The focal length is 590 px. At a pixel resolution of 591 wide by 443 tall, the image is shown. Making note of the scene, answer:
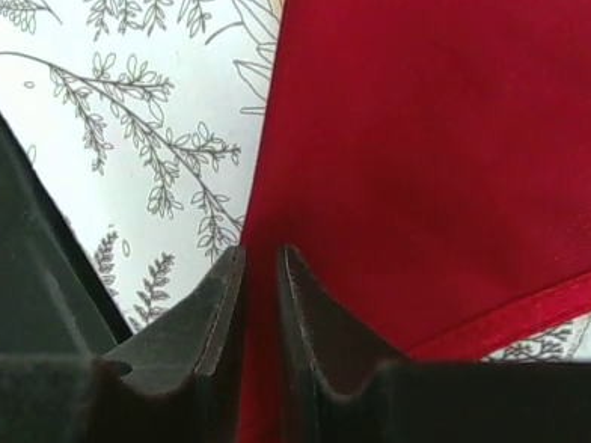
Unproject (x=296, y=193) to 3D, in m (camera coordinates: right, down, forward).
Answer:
(0.000, -0.007, 0.151)

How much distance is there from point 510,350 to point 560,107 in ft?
0.191

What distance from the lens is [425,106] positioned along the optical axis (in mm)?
135

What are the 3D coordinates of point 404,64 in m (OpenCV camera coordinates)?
(0.025, -0.036, 0.134)

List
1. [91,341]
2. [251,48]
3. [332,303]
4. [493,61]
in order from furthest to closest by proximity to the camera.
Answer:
[91,341] > [251,48] > [493,61] > [332,303]

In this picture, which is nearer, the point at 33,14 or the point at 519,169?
the point at 519,169

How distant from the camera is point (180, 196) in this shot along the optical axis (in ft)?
0.547

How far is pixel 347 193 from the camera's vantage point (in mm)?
147

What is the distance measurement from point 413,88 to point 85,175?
0.332ft

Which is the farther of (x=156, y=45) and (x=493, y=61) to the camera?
(x=156, y=45)

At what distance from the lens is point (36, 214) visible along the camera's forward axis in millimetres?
190

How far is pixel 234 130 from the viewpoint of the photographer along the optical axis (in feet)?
0.509

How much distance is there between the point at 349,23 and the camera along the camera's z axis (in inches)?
5.33

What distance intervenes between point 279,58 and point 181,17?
0.099ft

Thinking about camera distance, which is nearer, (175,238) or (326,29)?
(326,29)

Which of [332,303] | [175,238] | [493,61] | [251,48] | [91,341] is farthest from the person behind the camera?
[91,341]

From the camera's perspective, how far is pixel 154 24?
155 mm

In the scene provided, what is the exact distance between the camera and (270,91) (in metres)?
0.148

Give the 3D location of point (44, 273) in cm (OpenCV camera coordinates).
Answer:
(-8.4, 1.7, 19.5)

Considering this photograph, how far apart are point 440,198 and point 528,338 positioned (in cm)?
3.9

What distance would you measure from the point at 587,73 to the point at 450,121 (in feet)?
0.094

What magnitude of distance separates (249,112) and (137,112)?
3.5 centimetres

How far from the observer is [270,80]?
14.8cm
